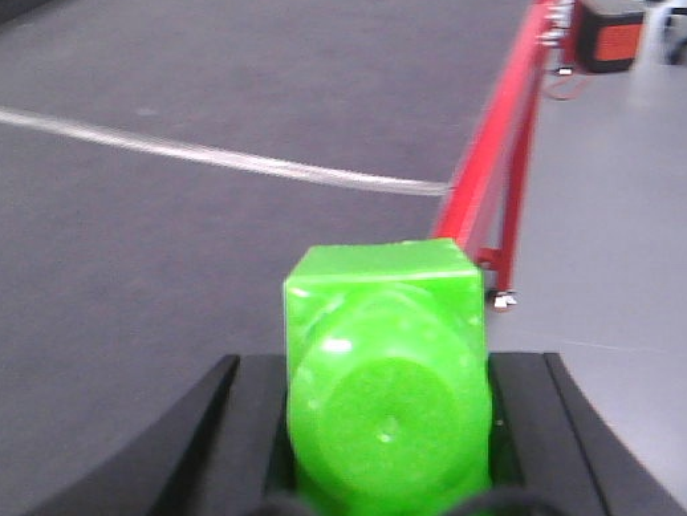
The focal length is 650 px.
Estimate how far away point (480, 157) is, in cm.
78.7
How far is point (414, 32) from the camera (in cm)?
109.7
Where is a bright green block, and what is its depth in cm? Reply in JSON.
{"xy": [390, 399], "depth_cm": 9.3}
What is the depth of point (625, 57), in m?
2.62
